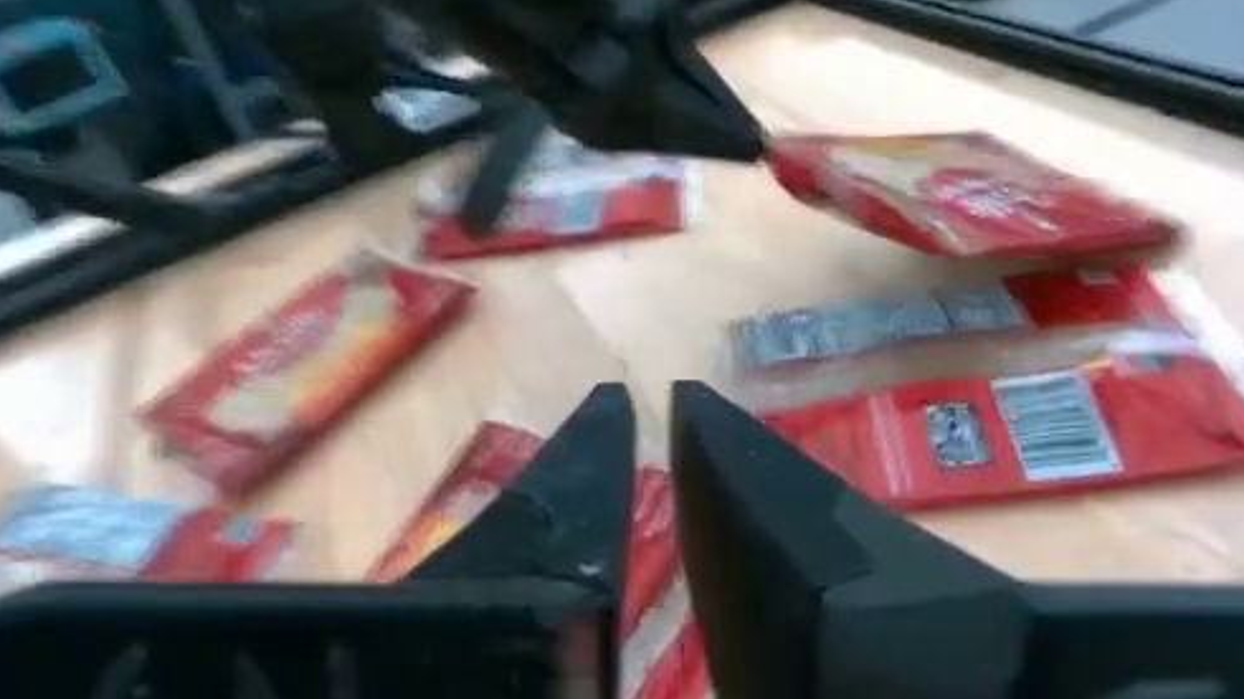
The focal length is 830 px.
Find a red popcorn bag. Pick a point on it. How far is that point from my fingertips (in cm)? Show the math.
Where the fingertips would meet: pixel (646, 414), depth ≈ 10.9 cm
Red popcorn bag: pixel (272, 391), depth ≈ 39.0 cm
Forward = object depth − fingertip depth = 39.0 − 10.9 = 28.1 cm
Right of the fingertips ≈ -15.0 cm
Down from the fingertips ≈ 3.7 cm
Distance = √(forward² + right² + down²) = √(28.1² + (-15.0)² + 3.7²) = 32.1 cm
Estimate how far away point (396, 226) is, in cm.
51.7
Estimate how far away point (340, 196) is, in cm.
57.4
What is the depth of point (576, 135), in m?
0.338
